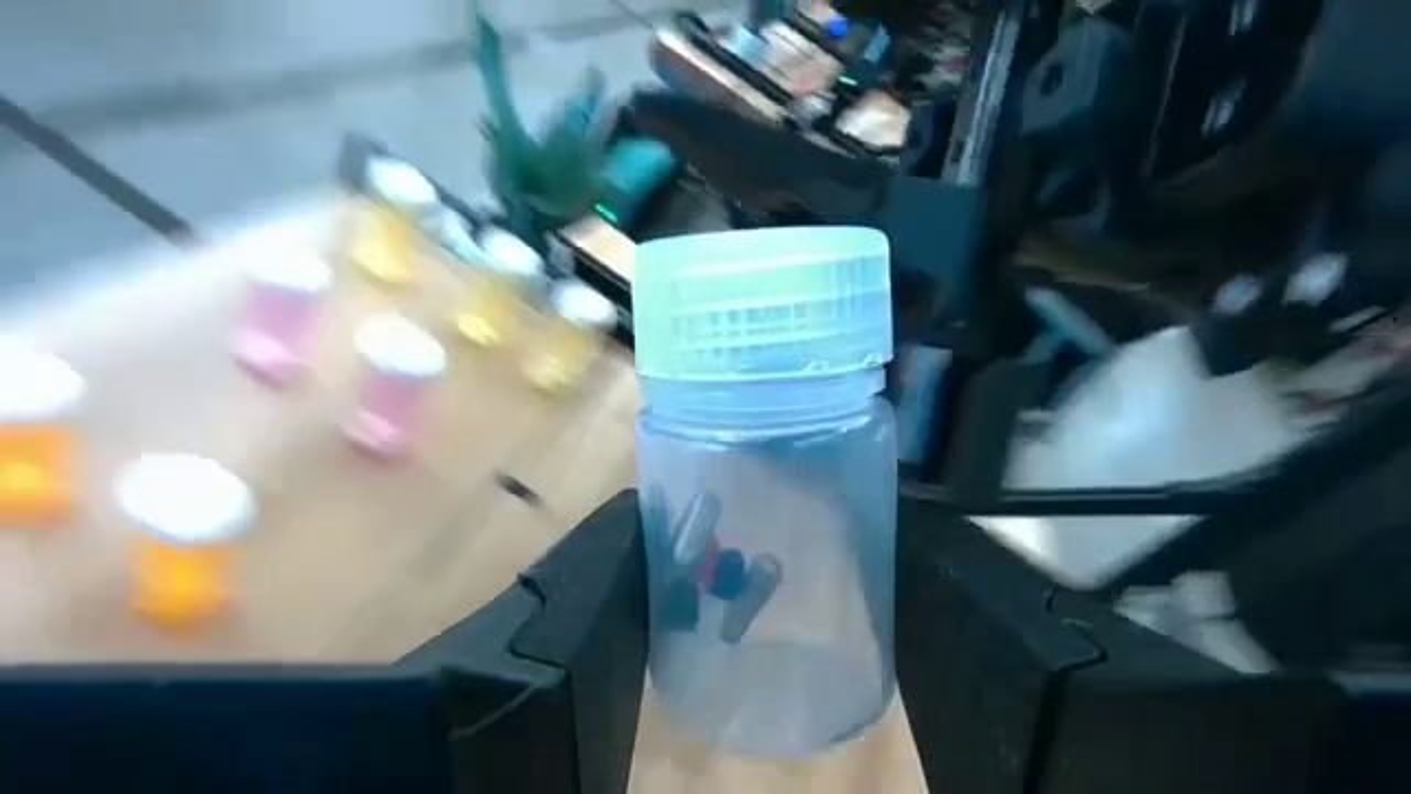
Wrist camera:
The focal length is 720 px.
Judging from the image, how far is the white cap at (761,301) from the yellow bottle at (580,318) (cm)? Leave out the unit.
31.1
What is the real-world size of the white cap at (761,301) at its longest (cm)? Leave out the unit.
3.3
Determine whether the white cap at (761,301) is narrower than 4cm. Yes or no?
yes
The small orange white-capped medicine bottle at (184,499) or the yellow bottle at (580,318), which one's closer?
small orange white-capped medicine bottle
